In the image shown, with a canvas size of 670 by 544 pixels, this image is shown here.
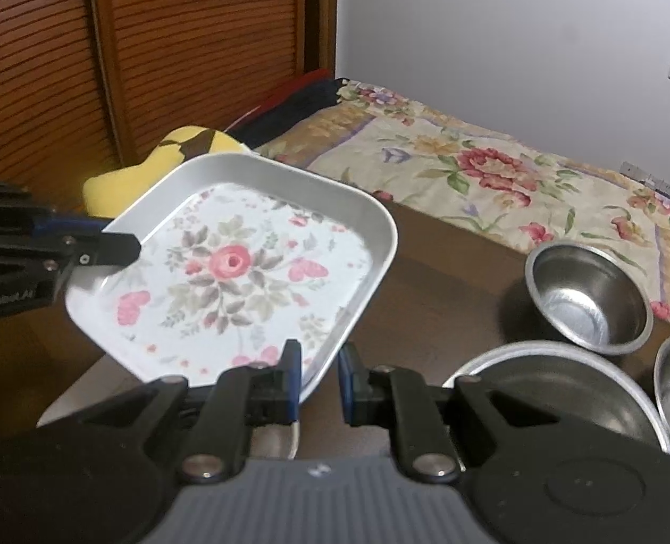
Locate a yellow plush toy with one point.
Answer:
(170, 159)

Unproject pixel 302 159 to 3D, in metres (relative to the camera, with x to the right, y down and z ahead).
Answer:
(-0.082, -0.284, 0.962)

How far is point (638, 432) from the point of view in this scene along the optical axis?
172 millimetres

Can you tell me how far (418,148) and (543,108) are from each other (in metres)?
1.066

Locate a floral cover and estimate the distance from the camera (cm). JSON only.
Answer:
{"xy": [505, 175], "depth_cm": 100.8}

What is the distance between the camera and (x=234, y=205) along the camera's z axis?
0.672ft

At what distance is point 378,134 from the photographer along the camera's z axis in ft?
3.669

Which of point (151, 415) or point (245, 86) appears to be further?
point (245, 86)

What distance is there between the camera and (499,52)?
1592 millimetres

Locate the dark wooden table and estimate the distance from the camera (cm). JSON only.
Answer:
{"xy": [452, 260], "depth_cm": 35.3}

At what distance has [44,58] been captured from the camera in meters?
0.538

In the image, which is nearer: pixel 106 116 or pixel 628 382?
pixel 628 382

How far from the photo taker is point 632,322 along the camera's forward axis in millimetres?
259

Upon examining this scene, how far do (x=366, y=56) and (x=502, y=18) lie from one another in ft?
2.696

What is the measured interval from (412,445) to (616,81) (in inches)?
80.35

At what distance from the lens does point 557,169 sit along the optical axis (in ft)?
3.535

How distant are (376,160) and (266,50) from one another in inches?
19.21

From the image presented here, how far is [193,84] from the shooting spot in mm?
879

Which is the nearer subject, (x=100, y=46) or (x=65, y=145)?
(x=100, y=46)

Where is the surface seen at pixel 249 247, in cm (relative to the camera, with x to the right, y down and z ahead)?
(-4.2, -1.2, 18.8)
